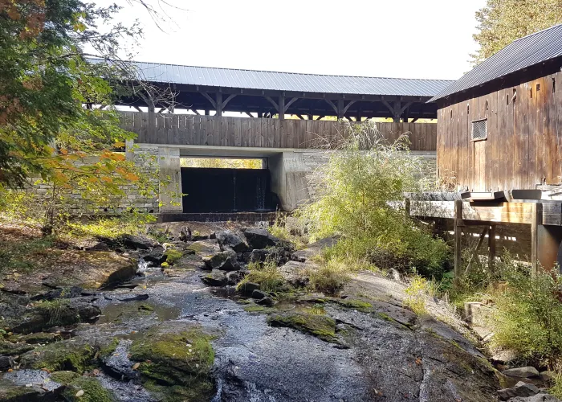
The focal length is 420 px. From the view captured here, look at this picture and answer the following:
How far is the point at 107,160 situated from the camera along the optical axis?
10.7ft

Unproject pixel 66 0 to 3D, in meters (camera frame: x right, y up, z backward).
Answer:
(-1.64, 1.53, -3.19)

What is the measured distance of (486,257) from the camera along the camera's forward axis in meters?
8.09

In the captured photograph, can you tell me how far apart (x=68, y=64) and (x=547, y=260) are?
5545 mm

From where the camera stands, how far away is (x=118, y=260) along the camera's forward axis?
26.7 feet

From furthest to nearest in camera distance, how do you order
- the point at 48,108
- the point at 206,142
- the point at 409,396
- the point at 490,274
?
the point at 206,142 → the point at 490,274 → the point at 409,396 → the point at 48,108

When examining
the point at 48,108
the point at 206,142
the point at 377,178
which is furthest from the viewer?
the point at 206,142

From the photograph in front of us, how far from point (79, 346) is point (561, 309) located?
4969 mm

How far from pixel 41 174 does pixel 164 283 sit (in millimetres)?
4949

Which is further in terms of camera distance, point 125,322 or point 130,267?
point 130,267

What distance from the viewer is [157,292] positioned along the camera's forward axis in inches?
271

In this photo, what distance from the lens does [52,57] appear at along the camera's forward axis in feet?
11.3

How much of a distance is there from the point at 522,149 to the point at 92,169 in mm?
9956

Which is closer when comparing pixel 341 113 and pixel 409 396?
pixel 409 396

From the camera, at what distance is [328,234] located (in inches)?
392

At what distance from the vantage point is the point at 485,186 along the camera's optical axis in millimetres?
11352

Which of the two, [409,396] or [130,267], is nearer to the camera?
[409,396]

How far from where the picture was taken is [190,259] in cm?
999

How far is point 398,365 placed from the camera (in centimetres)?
427

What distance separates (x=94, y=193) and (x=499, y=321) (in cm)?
713

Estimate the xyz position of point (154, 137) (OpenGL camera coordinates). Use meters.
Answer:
(-4.87, 2.46, -16.11)

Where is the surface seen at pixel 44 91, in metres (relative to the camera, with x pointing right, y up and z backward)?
(-1.56, 0.72, -2.76)

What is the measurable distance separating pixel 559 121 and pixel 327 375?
824 cm
